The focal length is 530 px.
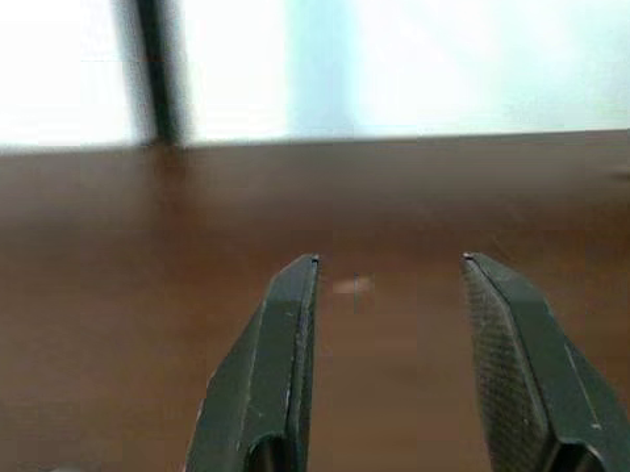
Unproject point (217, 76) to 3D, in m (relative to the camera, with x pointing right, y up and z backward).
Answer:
(-0.120, 0.196, -0.648)

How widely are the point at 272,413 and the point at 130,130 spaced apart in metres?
0.662

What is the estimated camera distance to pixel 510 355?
0.078 m

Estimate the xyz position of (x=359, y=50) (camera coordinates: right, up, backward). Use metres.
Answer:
(0.054, 0.226, -0.632)

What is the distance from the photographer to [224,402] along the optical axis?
72 millimetres

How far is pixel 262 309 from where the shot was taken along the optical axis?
84 millimetres

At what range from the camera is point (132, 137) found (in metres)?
0.673

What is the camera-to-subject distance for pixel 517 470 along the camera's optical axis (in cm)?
7.4

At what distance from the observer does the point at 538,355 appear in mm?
74

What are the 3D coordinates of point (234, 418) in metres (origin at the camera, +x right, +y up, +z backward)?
(-0.010, -0.023, -0.069)

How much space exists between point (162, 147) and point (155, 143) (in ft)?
0.075

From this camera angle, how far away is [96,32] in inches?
24.23

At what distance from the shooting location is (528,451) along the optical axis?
71 mm

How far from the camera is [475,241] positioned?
444 millimetres
